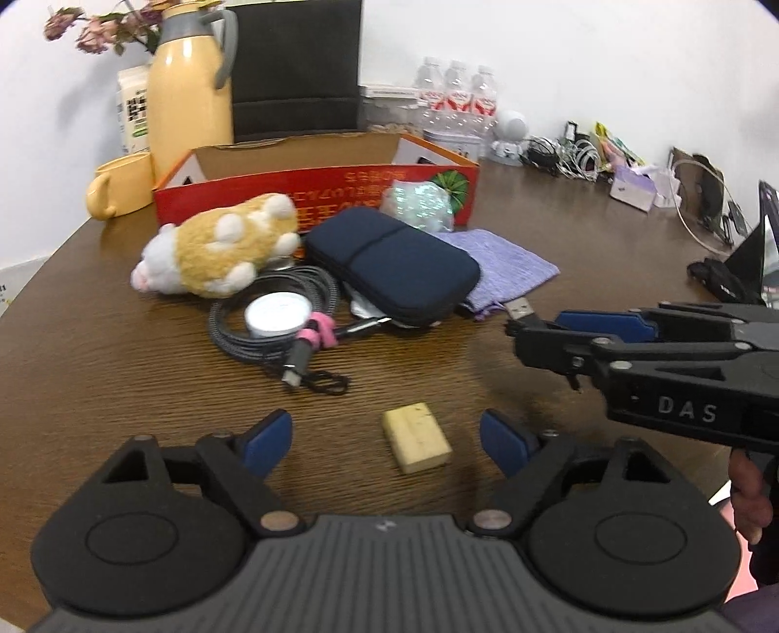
the small yellow block at x=417, y=443 width estimate: 2.4 cm
farther from lens, the navy pouch at x=395, y=266 or the small yellow block at x=417, y=443: The navy pouch
Distance (the white round cap at x=278, y=317, the navy pouch at x=395, y=266): 8.1 cm
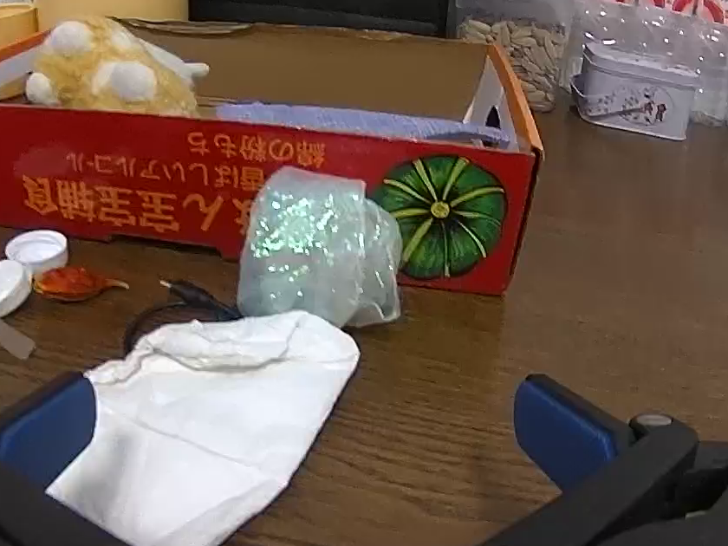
the shiny green bag at x=320, y=248 width estimate: 5.6 cm
farther from lens, the shiny green bag at x=320, y=248 or the red box at x=220, y=183: The red box
Distance (the red box at x=220, y=183, the white cloth at x=220, y=408): 11.2 cm
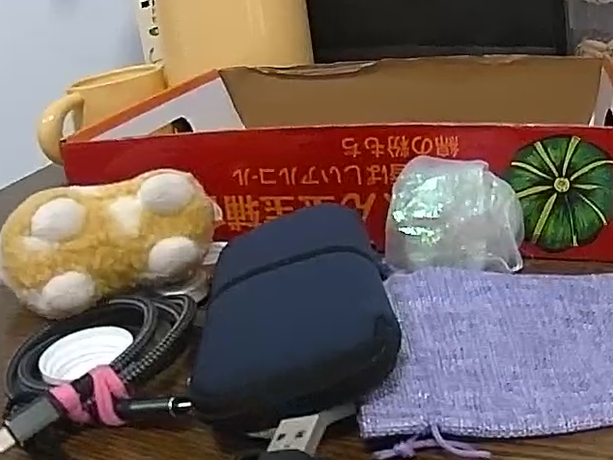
the crinkled shiny wrapper at x=452, y=215 width estimate: 5.9 cm
farther from lens, the crinkled shiny wrapper at x=452, y=215 or the shallow red cardboard box at x=360, y=182: The shallow red cardboard box
Distance (the crinkled shiny wrapper at x=452, y=215, the flat woven lilac bag at x=543, y=360): 7.7 cm
